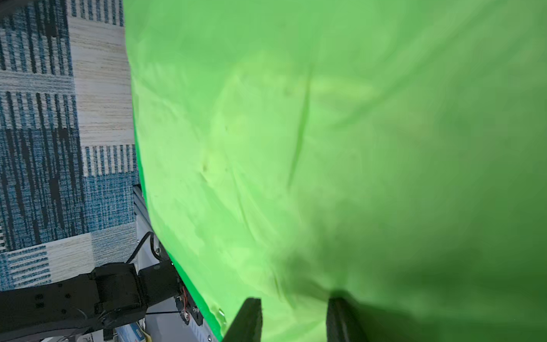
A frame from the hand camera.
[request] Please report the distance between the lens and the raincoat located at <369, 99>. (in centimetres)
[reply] About 5.9 centimeters.
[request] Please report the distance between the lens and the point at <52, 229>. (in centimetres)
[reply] About 65.4 centimeters.
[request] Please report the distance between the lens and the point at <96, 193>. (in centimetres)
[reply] About 68.7 centimeters.
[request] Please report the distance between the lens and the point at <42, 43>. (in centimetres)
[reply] About 54.4 centimeters.
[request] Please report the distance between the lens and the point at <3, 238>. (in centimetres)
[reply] About 60.3 centimeters.
